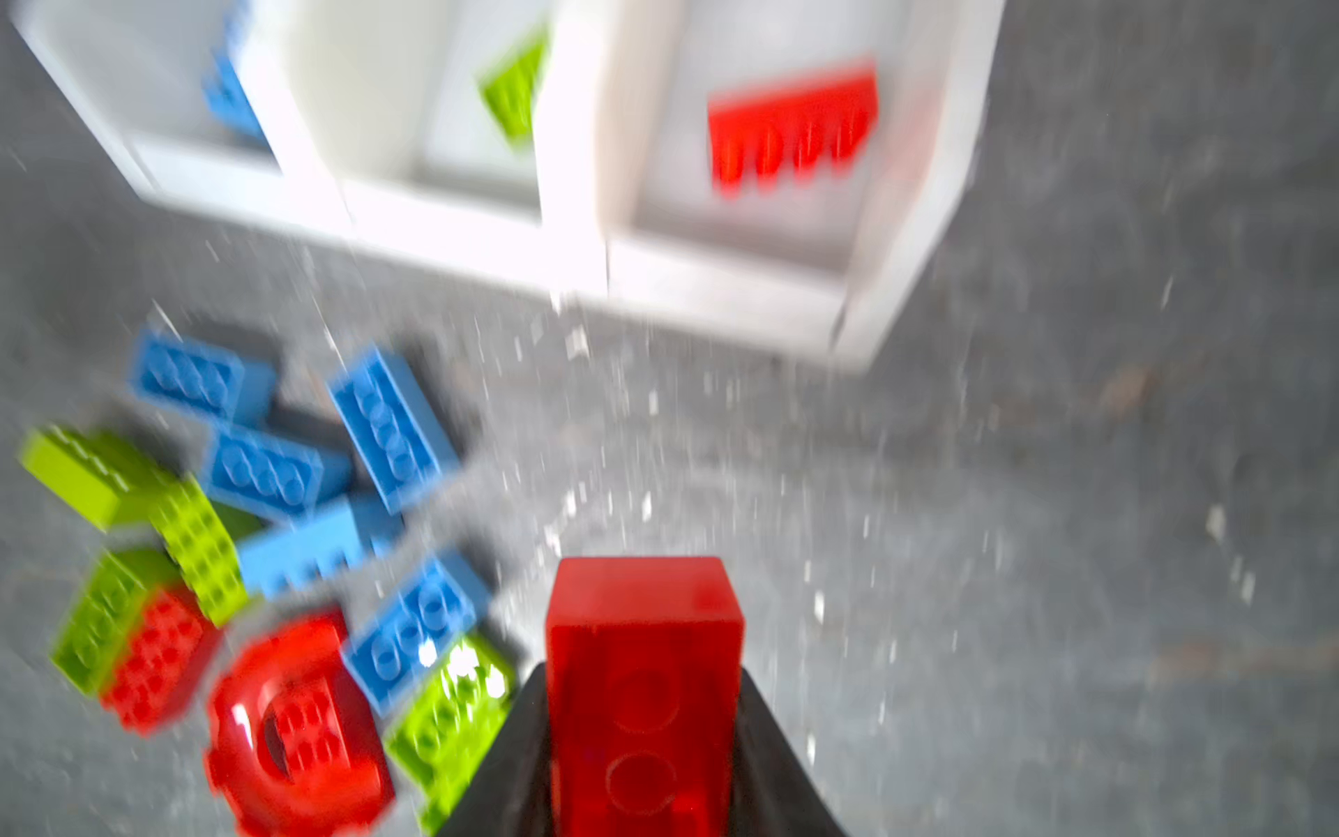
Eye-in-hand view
How far should the jaws open to grab the studded blue brick at x=267, y=475 (meters)? Number only.
0.036
From end to end, how long is the studded blue brick at x=267, y=475 (meters)? Number only.
0.071
I'd like the distance from the camera to the lime green brick at x=132, y=573. In meters, please. Number only.
0.240
